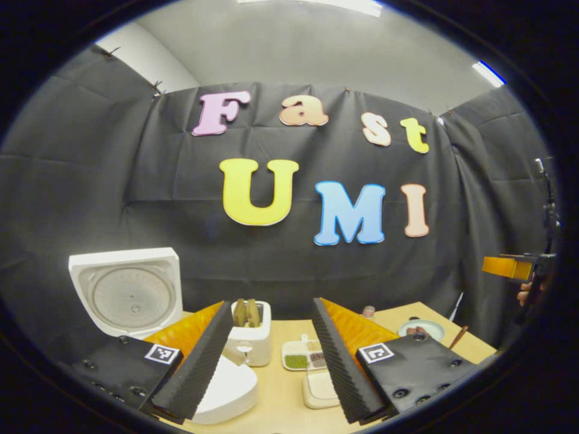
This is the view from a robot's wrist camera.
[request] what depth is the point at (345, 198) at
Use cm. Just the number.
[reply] 57.6
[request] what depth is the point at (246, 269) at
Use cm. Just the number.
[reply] 55.2
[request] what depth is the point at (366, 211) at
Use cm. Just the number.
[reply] 58.7
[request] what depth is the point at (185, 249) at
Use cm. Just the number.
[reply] 53.0
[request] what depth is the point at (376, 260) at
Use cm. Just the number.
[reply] 60.3
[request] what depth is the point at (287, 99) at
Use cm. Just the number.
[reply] 56.6
